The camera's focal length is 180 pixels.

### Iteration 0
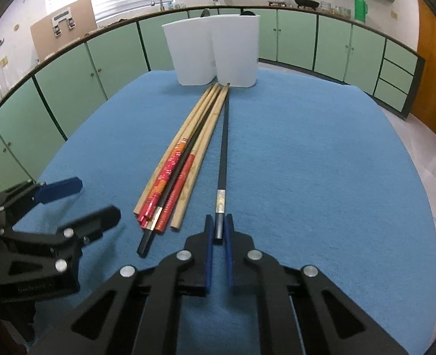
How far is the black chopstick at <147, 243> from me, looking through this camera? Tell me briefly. The black chopstick at <147, 243> sits 118 millimeters from the camera.
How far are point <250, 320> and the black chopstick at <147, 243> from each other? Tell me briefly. From point <250, 320> to the black chopstick at <147, 243> it is 88 millimeters.
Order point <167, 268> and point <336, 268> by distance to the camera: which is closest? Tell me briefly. In the comparison between point <167, 268> and point <336, 268>, the closer to the camera is point <167, 268>.
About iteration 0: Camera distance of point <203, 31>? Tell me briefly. The depth of point <203, 31> is 204 millimeters.

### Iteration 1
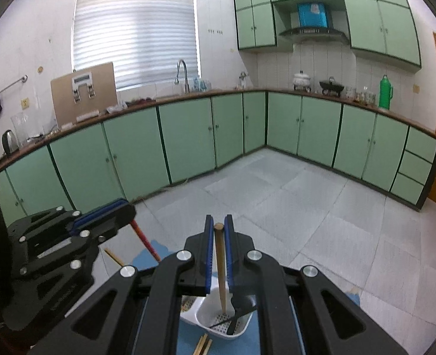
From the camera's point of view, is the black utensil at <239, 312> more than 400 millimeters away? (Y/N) N
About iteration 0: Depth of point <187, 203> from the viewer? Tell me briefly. Point <187, 203> is at a depth of 139 millimeters.
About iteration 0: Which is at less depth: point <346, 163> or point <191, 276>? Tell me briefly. Comparing point <346, 163> and point <191, 276>, the smaller distance from the camera belongs to point <191, 276>.
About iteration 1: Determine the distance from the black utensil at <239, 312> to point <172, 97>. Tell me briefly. The actual distance between the black utensil at <239, 312> and point <172, 97> is close to 1594 millimeters.
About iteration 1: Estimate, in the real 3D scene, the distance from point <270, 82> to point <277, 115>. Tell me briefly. The real-world distance between point <270, 82> and point <277, 115> is approximately 802 millimeters.
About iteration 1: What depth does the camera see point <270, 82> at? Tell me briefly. The estimated depth of point <270, 82> from the camera is 2388 millimeters.
